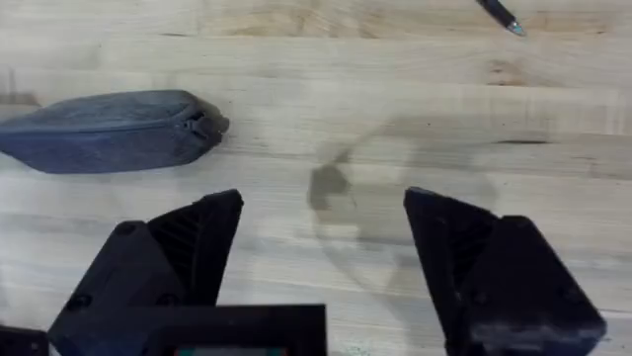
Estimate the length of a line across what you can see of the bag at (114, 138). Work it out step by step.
Real size ≈ 8.4 cm
Opposite edges: (110, 94), (117, 171)
Size in the image = √((117 - 110)² + (171 - 94)²) = 77 px
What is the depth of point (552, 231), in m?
0.383
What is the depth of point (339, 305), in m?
0.417
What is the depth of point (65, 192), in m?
0.450
